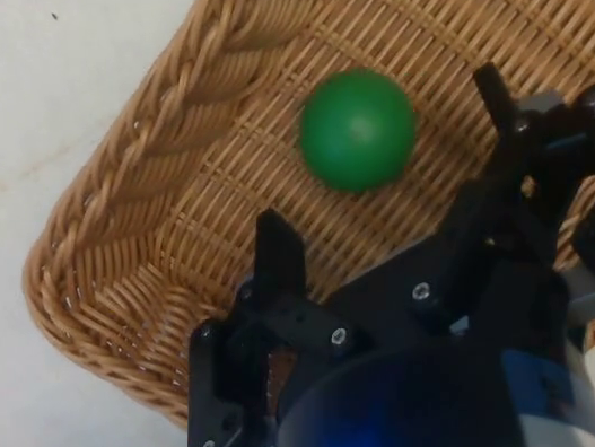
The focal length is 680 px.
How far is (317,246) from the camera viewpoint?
12.17 inches

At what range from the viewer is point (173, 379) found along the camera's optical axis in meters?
0.29

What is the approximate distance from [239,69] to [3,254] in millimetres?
152

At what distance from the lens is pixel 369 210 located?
0.991 feet

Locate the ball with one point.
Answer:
(357,128)

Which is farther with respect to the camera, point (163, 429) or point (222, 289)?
point (163, 429)

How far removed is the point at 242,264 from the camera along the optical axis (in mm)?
314

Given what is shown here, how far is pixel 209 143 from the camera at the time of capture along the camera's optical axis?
11.41 inches

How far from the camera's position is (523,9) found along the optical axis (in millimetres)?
272

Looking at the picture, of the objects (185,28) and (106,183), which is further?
(106,183)

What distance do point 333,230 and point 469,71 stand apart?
0.287ft

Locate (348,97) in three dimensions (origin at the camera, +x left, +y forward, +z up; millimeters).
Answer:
(-19, 254, 46)

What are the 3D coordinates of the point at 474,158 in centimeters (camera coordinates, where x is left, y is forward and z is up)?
(-7.5, 29.2, 2.7)

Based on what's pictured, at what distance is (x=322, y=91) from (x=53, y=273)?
0.406 feet

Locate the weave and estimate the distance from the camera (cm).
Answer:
(149, 181), 27.3 cm

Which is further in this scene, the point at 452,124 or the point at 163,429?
the point at 163,429

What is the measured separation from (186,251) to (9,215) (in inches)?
3.28

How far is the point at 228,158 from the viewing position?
0.30 m

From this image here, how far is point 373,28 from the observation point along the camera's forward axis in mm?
277
